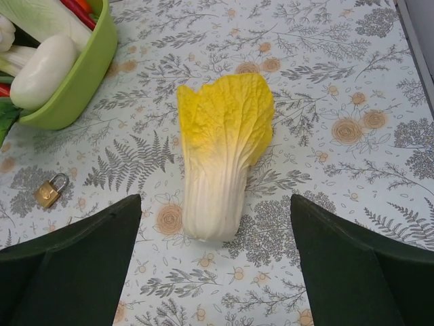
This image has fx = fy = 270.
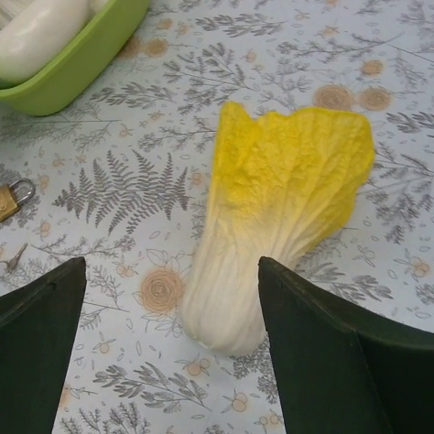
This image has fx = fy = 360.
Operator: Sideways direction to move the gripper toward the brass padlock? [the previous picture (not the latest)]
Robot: Left.
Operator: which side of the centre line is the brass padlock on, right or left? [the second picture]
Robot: Left.
